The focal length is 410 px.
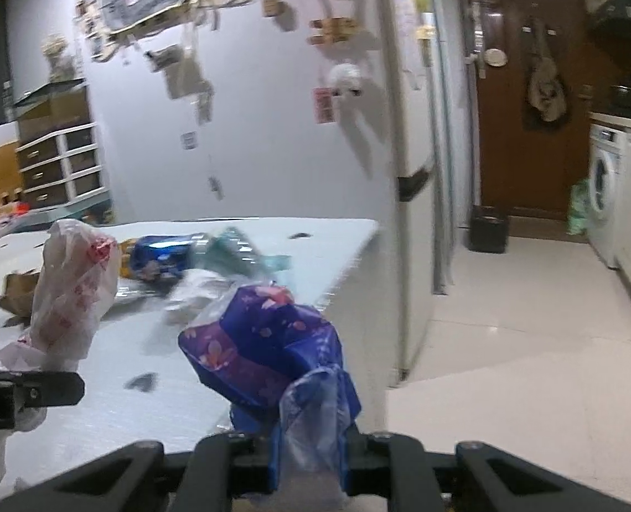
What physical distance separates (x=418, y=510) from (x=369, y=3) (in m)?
1.159

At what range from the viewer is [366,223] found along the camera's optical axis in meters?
0.603

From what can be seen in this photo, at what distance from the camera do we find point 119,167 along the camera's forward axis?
1.486 m

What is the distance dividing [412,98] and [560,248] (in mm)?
1841

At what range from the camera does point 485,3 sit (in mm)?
2425

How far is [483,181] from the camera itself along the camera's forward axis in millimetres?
2911

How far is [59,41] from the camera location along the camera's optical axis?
4.139 ft

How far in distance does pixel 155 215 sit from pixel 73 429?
1.354 meters

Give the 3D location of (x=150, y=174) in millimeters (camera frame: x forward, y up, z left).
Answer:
(1442, 319, 613)

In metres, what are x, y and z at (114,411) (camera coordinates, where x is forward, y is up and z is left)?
(0.269, -0.113, 0.153)

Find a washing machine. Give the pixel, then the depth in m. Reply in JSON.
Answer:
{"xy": [605, 192], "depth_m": 2.016}

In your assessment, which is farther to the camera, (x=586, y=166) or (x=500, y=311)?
(x=586, y=166)

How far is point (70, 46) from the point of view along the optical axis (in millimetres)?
1342

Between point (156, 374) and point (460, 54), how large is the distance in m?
2.823

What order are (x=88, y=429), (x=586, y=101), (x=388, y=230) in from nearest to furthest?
(x=88, y=429) → (x=388, y=230) → (x=586, y=101)

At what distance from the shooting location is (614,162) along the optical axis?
74.37 inches

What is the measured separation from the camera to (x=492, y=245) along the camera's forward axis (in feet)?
7.856

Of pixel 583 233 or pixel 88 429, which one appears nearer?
pixel 88 429
